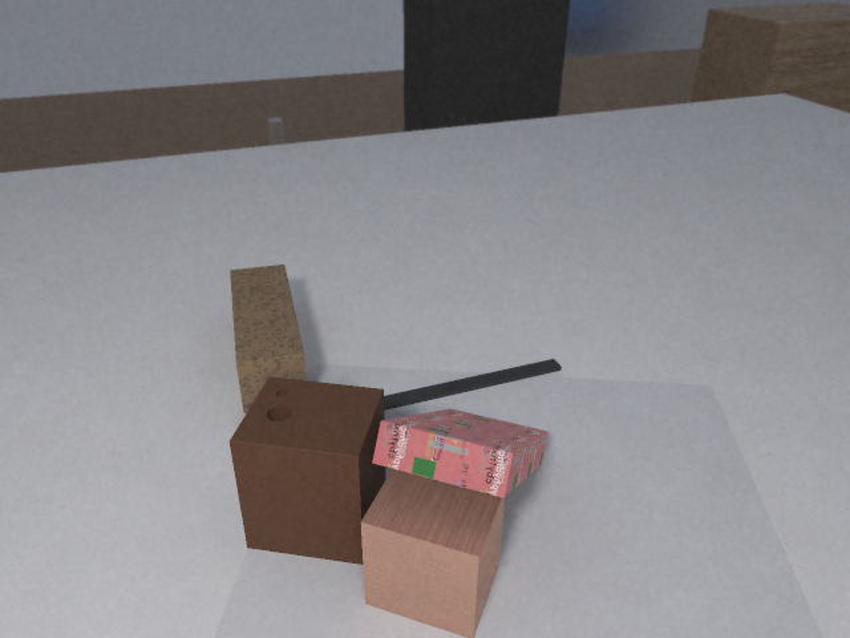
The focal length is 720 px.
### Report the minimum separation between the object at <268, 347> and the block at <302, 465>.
Around 73 millimeters.

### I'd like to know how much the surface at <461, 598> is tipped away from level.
Around 90 degrees.

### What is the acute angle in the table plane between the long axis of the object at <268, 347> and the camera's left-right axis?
Around 75 degrees.

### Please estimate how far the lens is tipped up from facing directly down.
Around 59 degrees.

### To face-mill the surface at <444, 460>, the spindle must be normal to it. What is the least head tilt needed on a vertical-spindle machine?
Around 57 degrees.

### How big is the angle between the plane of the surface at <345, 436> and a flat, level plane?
Around 0 degrees.

